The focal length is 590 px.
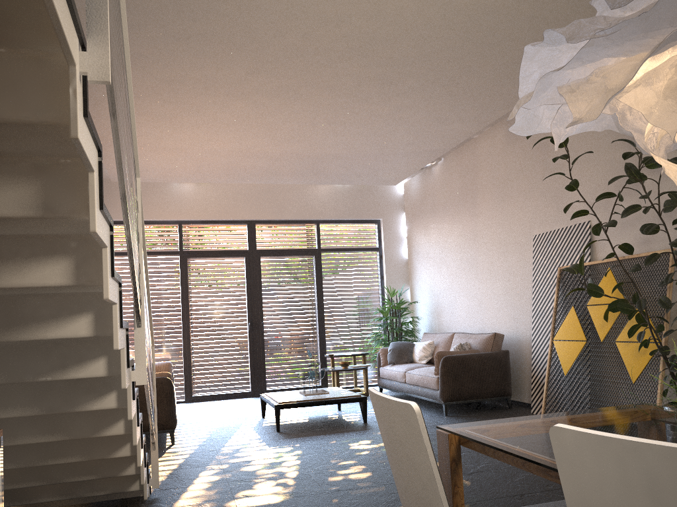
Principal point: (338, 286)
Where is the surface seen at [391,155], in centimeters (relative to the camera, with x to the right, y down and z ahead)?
(73, -182, 815)

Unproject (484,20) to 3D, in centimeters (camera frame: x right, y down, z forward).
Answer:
(113, -207, 455)

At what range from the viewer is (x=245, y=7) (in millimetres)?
4187

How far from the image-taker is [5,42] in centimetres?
133

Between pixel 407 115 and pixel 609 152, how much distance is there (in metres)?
2.17

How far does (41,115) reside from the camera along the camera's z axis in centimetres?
137

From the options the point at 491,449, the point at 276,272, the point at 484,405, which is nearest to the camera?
the point at 491,449

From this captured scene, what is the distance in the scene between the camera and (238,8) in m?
4.19

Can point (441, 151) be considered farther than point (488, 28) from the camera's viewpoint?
Yes

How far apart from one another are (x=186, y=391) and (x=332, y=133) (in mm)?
4731

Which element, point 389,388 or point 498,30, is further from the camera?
point 389,388

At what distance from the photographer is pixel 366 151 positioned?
311 inches

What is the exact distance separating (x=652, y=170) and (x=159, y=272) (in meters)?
7.06

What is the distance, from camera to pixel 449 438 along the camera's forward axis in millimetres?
2183

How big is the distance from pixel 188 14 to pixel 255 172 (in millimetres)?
4457

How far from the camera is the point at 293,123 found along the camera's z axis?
6.63 meters

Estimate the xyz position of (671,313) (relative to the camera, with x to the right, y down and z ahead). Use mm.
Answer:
(2807, 238, 4937)

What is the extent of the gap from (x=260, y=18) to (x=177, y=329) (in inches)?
237

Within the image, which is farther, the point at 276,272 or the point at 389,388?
the point at 276,272

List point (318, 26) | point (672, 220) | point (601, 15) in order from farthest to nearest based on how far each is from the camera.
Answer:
point (672, 220), point (318, 26), point (601, 15)

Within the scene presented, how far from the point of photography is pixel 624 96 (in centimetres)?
155

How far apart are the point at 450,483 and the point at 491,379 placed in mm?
4887

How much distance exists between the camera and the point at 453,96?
608cm
